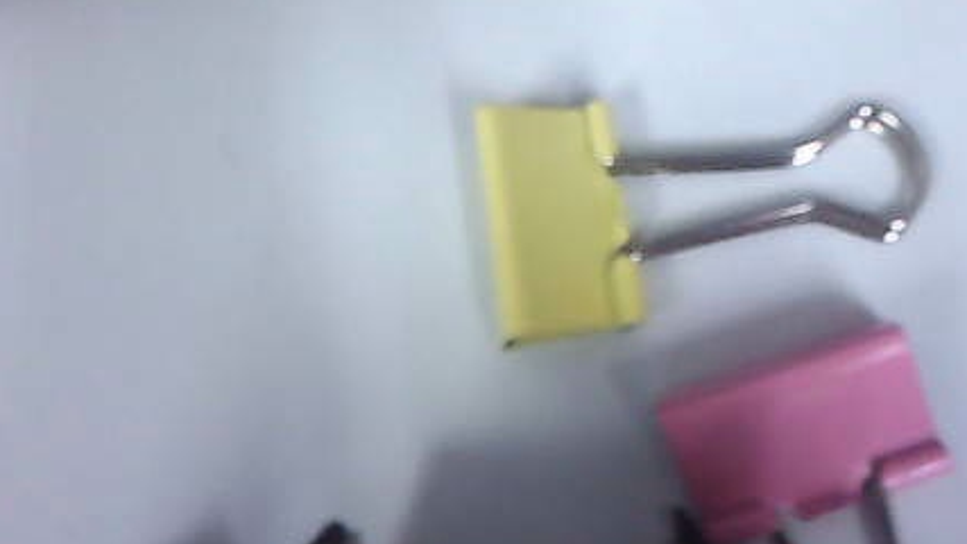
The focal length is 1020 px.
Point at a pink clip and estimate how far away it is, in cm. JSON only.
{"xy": [782, 438], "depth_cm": 9.4}
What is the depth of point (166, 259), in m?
0.115
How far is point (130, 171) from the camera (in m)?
0.118
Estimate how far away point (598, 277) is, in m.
0.101
